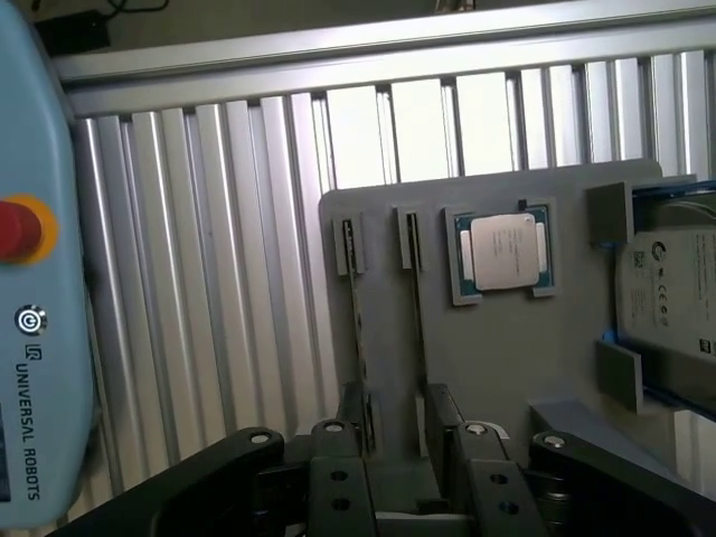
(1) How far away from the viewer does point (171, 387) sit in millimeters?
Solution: 285
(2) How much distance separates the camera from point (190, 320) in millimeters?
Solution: 284
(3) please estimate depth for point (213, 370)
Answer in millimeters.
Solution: 285
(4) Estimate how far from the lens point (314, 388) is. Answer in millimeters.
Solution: 283
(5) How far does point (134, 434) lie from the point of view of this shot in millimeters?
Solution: 287
